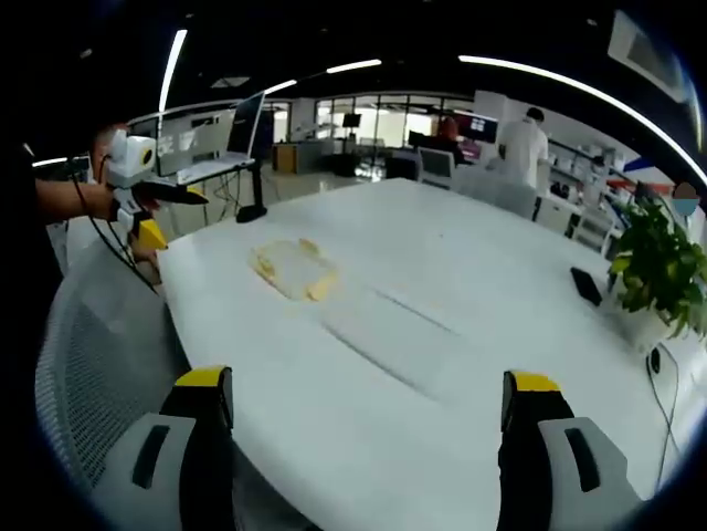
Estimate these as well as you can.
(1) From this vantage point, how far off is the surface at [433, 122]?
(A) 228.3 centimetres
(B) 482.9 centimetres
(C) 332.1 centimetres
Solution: B
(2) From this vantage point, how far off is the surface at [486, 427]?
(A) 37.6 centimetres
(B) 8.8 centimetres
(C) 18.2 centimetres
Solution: C
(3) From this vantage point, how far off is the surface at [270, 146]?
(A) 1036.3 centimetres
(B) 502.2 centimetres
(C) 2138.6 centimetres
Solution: B
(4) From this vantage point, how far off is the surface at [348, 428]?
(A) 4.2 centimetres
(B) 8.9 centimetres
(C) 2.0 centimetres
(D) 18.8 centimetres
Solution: D
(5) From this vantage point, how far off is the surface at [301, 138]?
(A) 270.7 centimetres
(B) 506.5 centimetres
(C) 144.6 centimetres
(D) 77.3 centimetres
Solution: B
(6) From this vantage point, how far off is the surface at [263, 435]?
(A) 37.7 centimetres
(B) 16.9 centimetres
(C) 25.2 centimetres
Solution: B
